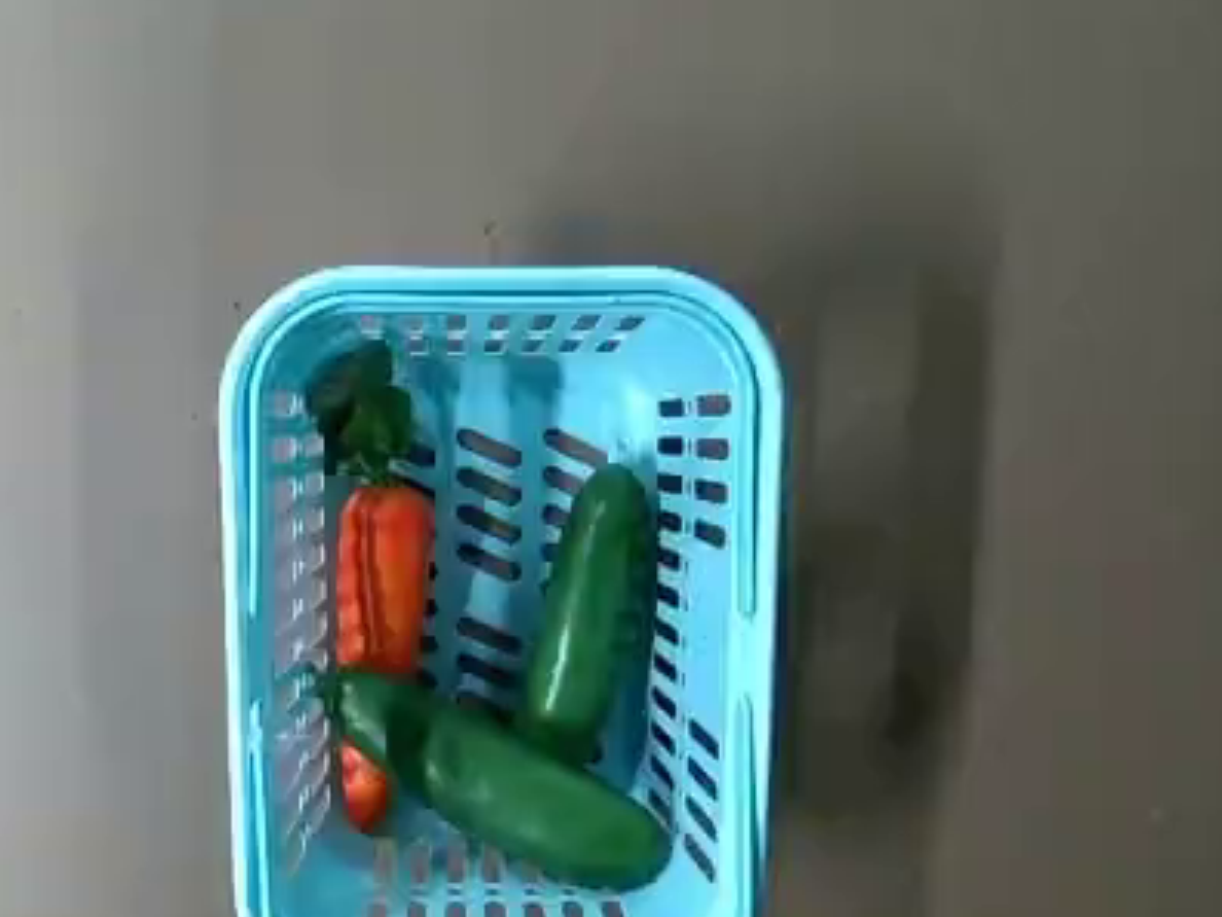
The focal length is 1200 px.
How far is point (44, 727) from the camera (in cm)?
59.0
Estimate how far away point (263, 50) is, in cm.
54.0
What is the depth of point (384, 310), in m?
0.42
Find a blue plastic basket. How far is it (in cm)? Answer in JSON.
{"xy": [538, 372], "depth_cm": 56.6}
